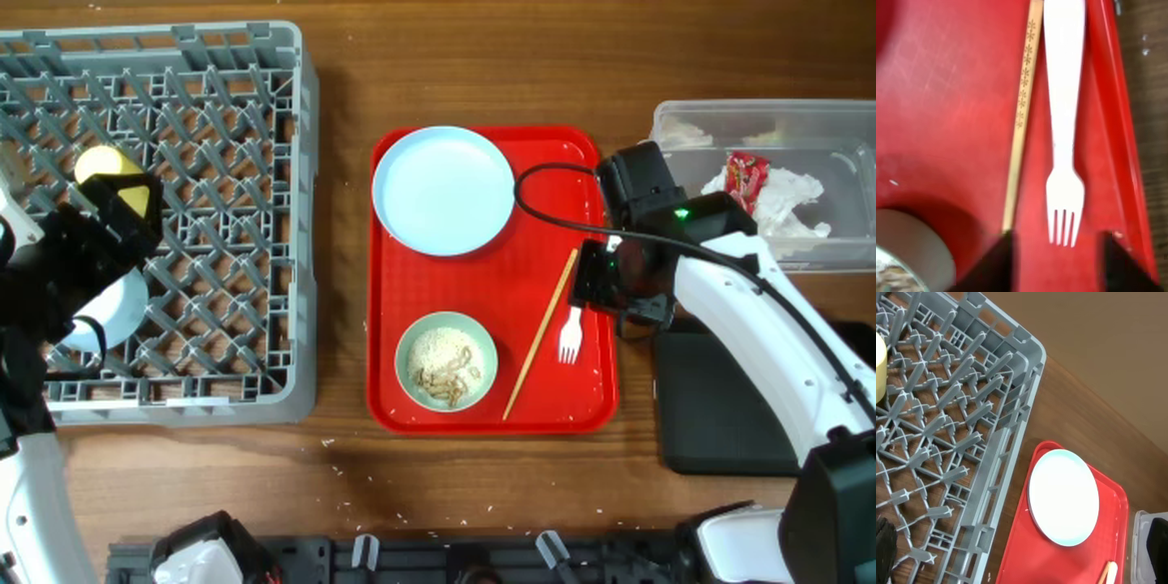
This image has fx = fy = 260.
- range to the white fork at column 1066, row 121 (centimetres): 15.5
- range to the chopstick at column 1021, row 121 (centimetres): 16.9
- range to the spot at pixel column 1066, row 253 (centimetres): 20.0
